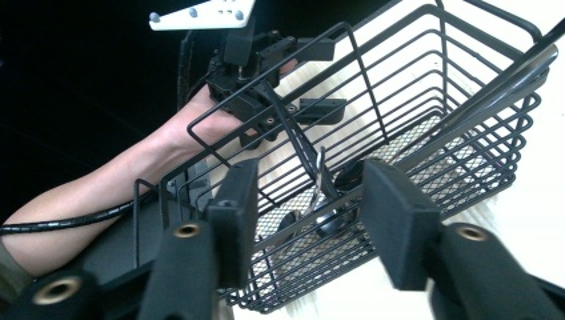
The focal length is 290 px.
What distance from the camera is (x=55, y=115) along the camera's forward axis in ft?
3.166

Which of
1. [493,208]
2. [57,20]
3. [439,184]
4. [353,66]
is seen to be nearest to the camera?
[493,208]

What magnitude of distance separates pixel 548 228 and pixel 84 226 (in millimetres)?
420

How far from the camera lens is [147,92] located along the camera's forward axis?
1.079 m

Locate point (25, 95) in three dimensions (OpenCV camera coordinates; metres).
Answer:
(-0.795, -0.200, 0.893)

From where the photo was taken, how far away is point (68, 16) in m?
0.811

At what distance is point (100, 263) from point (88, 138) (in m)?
0.921

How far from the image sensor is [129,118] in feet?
3.684

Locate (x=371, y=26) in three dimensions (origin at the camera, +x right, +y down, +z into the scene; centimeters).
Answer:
(11.4, -17.1, 36.9)

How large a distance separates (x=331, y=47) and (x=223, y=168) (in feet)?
0.617

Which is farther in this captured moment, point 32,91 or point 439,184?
point 32,91

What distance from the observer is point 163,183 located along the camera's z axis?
19.4 centimetres

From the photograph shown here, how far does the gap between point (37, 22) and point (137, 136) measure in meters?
0.492

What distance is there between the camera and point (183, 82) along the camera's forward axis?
0.296 meters

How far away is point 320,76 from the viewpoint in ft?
0.576

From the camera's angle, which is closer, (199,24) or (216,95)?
(199,24)

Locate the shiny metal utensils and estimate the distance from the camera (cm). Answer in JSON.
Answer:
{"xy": [331, 224], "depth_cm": 22.8}

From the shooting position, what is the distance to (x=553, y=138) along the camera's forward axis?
0.217 meters
